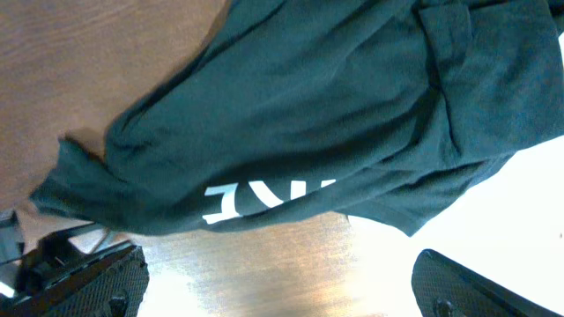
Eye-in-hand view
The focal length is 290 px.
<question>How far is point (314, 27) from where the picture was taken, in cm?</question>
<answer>29.7 centimetres.</answer>
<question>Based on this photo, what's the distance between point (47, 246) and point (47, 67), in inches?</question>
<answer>8.8 inches.</answer>
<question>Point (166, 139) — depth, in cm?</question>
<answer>35.9 centimetres.</answer>
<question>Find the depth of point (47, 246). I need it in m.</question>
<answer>0.312 metres.</answer>
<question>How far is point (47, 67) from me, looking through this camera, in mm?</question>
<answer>362 millimetres.</answer>
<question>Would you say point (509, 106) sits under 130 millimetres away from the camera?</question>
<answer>No.</answer>
